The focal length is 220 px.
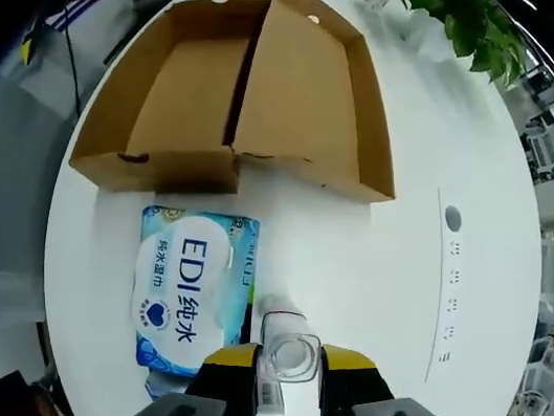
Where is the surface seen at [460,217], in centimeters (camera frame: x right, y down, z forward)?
(28.5, 0.2, 25.9)

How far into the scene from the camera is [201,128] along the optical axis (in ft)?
0.779

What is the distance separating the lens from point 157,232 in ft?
0.483

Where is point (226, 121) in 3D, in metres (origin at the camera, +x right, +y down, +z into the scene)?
(-0.059, -0.104, 0.243)

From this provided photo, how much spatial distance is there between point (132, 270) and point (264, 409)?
0.619ft

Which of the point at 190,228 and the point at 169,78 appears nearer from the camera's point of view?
the point at 190,228

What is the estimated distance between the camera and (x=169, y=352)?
0.391ft

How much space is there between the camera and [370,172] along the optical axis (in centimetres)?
22.9

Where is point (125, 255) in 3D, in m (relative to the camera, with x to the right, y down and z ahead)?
(-0.167, 0.044, 0.197)

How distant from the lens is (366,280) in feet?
0.718

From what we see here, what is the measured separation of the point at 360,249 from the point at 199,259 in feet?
0.550

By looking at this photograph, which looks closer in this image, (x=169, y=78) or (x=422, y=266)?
(x=422, y=266)

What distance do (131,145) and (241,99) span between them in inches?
5.78

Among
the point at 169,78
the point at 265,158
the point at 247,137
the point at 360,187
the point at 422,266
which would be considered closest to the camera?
the point at 265,158

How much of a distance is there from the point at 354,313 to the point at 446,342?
0.185 m

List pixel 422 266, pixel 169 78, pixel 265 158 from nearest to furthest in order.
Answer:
pixel 265 158 < pixel 422 266 < pixel 169 78

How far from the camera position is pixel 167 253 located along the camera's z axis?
0.143m

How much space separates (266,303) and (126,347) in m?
0.177

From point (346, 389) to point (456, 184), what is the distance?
1.179 feet

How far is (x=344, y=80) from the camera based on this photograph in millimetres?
261

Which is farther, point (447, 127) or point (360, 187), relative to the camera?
point (447, 127)

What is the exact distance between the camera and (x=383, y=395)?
0.049 metres

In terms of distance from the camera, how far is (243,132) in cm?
14.6
